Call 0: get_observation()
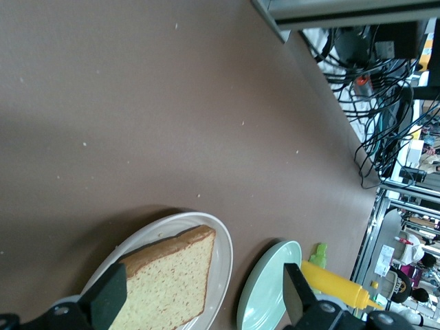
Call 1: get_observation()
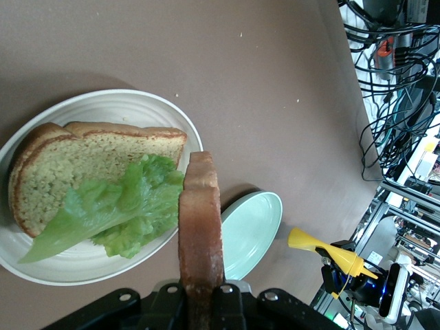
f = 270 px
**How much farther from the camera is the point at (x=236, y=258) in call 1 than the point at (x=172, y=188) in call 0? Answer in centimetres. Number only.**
24.7

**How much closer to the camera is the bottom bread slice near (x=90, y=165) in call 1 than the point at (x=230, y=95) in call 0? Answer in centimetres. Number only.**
7.8

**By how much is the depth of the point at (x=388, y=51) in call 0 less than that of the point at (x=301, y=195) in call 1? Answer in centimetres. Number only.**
11.8

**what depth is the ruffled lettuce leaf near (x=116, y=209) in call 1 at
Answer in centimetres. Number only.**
22.2

